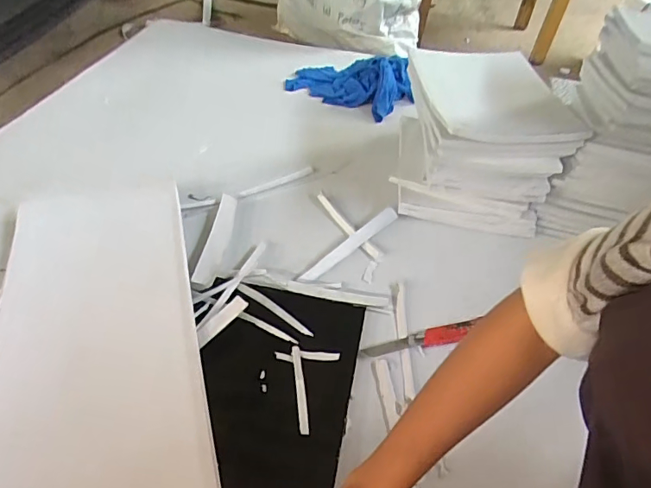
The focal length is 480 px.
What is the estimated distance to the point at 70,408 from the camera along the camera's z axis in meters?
0.493

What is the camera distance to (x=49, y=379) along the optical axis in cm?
51.6

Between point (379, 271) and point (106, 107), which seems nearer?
point (379, 271)

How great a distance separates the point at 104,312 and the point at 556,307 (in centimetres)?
48.7

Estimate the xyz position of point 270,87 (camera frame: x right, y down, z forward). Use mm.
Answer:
(-124, -353, 1089)

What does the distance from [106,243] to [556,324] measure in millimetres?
554

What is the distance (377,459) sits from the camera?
0.394m

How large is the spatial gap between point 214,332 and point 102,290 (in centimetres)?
15.3

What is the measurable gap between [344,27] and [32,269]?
3.200 feet

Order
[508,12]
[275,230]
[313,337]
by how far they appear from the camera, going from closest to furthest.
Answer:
[313,337]
[275,230]
[508,12]

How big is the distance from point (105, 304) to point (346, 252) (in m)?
0.335

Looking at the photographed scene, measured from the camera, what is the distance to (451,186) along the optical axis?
2.437 feet

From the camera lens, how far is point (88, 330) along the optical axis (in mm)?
557

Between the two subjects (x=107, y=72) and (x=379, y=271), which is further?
(x=107, y=72)

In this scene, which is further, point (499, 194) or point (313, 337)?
point (499, 194)

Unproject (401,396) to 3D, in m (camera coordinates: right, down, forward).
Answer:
(0.089, 0.180, 0.570)

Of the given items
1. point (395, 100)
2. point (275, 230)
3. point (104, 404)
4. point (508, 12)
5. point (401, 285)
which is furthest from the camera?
point (508, 12)

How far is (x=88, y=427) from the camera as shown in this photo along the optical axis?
0.477 metres

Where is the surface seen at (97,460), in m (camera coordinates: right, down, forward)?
(-0.216, 0.205, 0.455)

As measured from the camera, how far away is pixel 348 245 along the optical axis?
2.395 feet

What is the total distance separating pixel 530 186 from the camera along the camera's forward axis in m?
0.735

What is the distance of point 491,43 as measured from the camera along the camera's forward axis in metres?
1.703

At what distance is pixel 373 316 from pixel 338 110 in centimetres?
54.5
